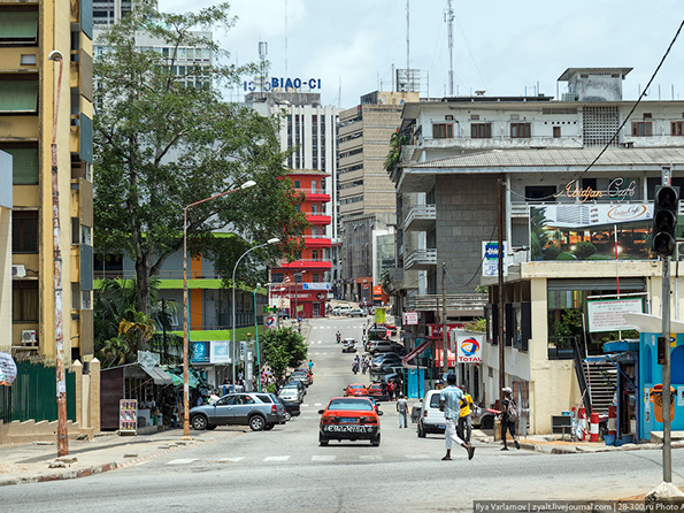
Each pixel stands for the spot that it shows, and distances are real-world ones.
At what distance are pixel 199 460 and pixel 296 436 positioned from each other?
11921 millimetres

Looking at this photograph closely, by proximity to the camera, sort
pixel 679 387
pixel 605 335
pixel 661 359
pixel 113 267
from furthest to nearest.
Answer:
pixel 113 267 > pixel 605 335 > pixel 679 387 > pixel 661 359

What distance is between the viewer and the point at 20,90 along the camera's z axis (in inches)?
1473

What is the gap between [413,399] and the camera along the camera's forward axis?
72.0m

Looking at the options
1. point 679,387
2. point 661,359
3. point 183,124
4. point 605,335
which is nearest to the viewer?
point 661,359

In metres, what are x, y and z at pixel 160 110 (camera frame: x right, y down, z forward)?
(-8.47, -6.78, 45.81)

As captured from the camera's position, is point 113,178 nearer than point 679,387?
No

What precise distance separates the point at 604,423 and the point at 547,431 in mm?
5293

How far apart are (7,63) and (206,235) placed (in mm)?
15941

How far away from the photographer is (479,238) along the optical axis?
69.3 meters

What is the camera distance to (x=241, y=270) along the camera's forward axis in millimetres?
53920

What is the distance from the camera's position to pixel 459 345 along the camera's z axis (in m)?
50.6

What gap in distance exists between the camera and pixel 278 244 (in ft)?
171

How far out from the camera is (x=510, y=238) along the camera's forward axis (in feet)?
220

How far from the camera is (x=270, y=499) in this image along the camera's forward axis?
14524 millimetres

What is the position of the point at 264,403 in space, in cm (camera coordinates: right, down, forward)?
(-322, 613, 4114)

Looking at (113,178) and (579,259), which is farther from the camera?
(113,178)

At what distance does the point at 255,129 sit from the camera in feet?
159

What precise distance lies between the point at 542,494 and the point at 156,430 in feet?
99.2

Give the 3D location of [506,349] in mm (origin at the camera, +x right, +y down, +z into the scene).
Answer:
(7115, 4006, 42774)

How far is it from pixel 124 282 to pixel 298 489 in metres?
47.0

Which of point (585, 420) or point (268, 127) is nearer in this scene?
point (585, 420)

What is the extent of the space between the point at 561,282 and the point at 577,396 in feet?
13.7
